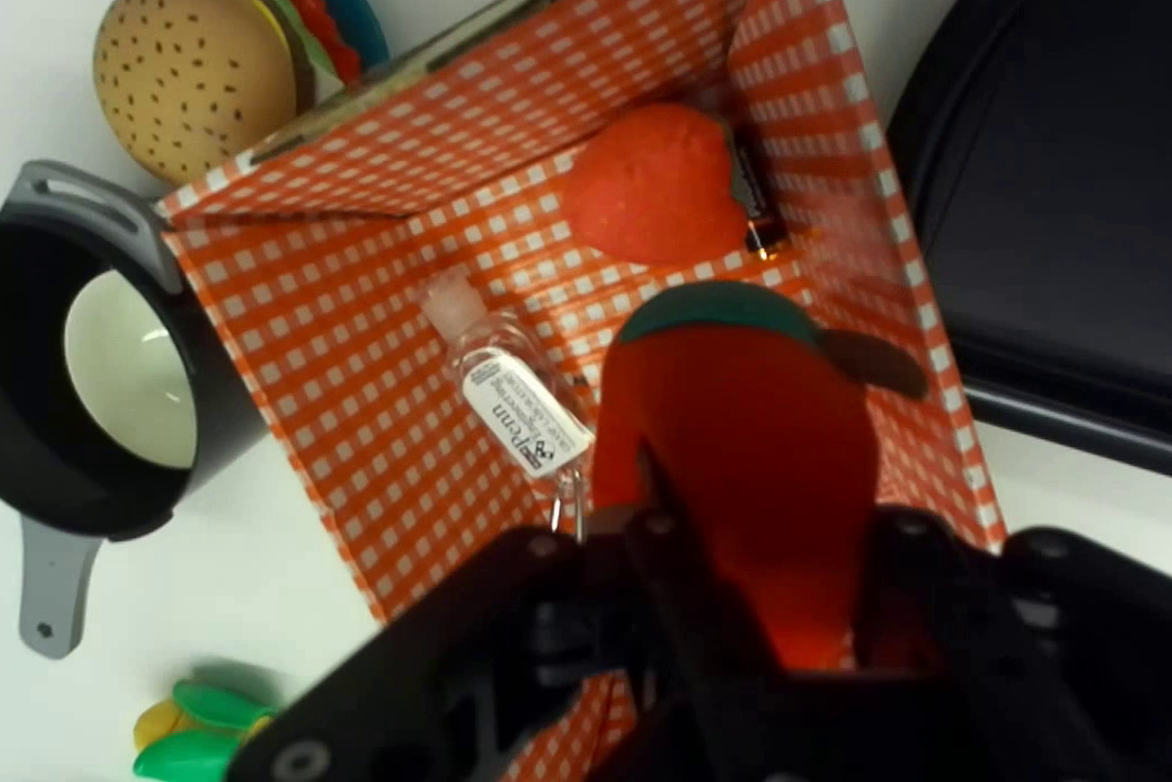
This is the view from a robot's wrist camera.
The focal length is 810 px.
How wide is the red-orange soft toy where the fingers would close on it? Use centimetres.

Probably around 5.0 cm.

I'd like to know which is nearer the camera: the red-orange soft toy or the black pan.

That's the red-orange soft toy.

